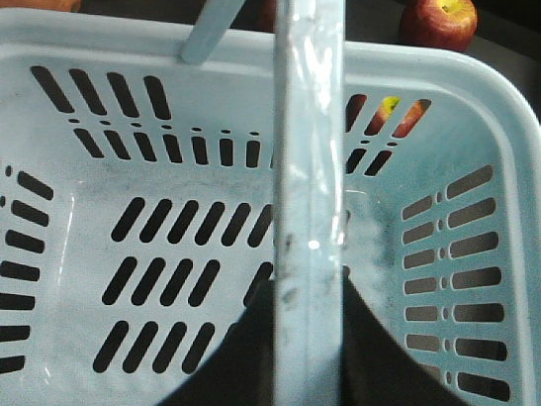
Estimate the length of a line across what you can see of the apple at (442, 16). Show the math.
True span ~ 7.5 cm
Edges: (404, 11), (476, 21)
Apparent span = sqrt((476 - 404)**2 + (21 - 11)**2) = 73 px
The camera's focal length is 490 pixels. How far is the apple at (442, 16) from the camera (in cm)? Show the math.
Depth = focal length * true span / apparent span = 490 * 7.5 / 73 = 50.3 cm
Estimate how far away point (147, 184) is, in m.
0.332
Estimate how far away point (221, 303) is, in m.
0.322
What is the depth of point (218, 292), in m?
0.323
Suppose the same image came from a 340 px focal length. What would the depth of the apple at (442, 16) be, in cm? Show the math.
Depth = focal length * true span / apparent span = 340 * 7.5 / 73 = 34.9 cm
